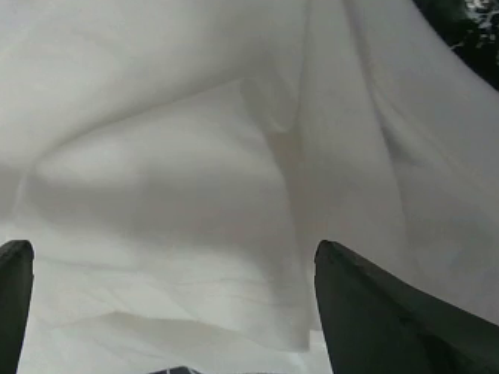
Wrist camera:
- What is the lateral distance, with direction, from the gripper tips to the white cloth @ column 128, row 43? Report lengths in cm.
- Left: 1.6 cm
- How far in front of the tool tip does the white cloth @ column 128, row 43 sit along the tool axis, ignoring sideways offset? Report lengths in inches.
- 3.7 in
